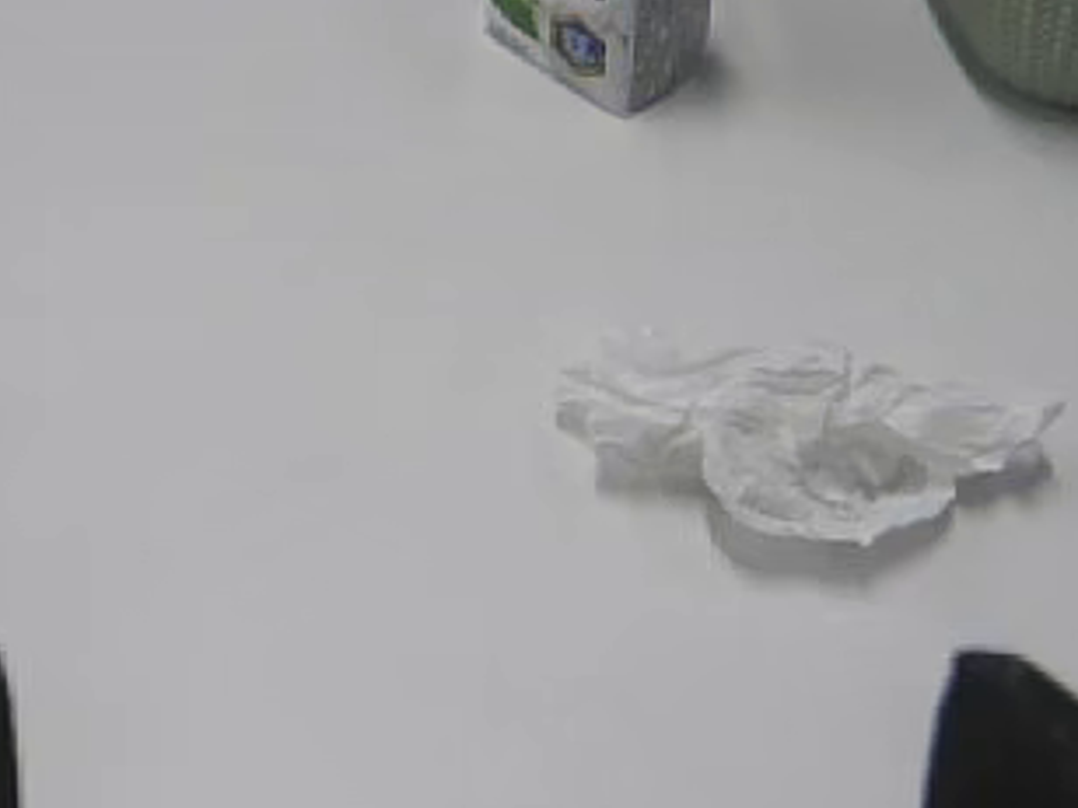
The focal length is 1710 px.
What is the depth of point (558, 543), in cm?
42.6
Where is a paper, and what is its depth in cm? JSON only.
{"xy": [820, 445], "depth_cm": 42.5}
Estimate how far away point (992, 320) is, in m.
0.47
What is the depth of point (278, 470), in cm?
44.4
